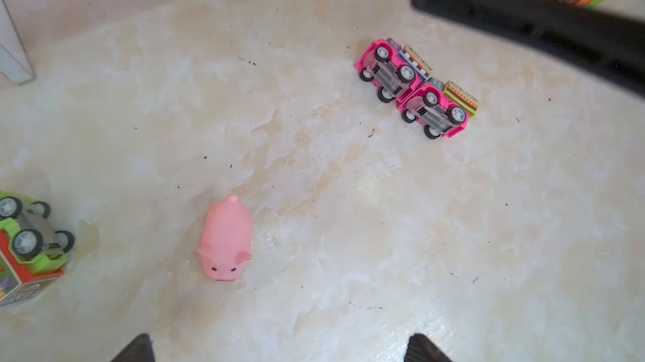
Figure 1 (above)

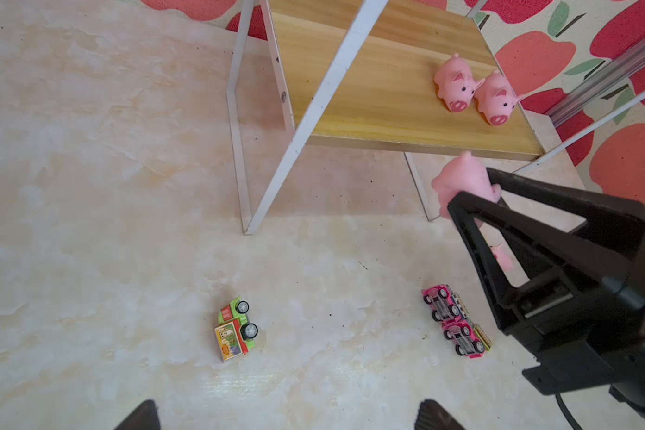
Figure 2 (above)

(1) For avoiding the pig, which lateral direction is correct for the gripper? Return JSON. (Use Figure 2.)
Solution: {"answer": "left"}
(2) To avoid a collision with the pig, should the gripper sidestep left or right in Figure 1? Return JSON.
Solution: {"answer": "right"}
